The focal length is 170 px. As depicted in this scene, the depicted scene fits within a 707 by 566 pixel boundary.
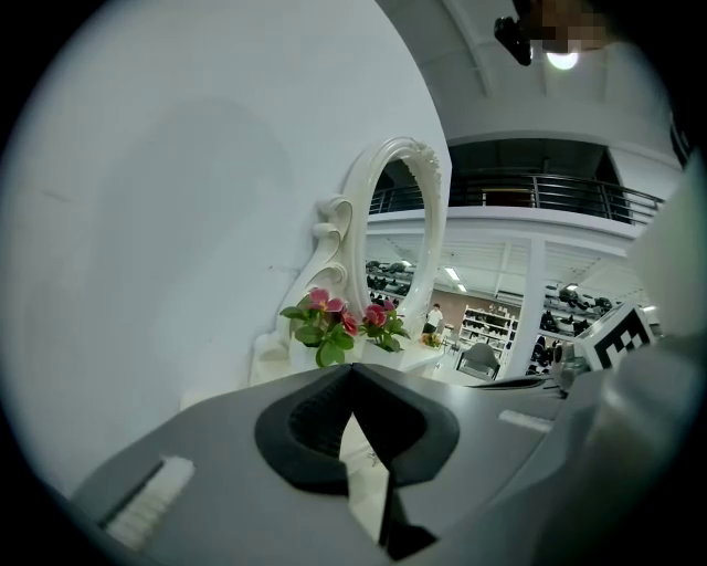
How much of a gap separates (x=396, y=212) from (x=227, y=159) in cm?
339.0

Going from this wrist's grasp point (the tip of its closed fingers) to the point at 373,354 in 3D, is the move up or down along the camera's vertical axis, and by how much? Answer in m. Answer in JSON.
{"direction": "down", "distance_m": 0.088}

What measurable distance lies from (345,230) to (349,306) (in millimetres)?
164

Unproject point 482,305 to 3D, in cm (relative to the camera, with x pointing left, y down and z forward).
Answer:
(-454.3, 81.3, 499.0)

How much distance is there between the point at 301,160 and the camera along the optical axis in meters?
0.260

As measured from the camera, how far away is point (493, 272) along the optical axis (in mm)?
3344

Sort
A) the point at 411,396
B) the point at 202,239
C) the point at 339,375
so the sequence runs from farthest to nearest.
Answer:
the point at 202,239, the point at 339,375, the point at 411,396

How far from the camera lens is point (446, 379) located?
1.878 ft

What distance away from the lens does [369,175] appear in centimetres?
32.7

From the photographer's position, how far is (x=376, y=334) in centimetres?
31.8

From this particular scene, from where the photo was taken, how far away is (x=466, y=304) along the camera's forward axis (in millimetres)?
5190

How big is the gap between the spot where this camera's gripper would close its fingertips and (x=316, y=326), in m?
0.117

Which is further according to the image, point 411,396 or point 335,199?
point 335,199

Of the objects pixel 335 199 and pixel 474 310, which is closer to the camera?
pixel 335 199

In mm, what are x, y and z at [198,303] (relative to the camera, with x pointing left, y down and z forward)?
(229, 31, 193)

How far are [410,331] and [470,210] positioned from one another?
8.638 feet

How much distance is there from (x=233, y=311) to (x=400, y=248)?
13.621 feet

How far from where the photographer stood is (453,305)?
17.563ft

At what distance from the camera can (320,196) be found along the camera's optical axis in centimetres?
30.6

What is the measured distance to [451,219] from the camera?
247.9 cm

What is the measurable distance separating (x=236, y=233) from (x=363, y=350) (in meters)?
0.314

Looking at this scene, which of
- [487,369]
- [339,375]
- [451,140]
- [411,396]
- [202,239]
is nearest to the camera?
[411,396]

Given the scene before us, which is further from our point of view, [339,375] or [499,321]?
[499,321]

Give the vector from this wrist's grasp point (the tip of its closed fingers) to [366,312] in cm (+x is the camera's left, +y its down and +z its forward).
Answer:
(-2.1, 1.3, 25.9)

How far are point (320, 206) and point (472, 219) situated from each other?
9.398ft

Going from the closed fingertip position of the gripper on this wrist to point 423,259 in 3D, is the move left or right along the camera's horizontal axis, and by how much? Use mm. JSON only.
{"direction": "right", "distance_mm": 298}

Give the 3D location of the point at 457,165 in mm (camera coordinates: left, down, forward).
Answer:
(-2579, -2895, 3204)
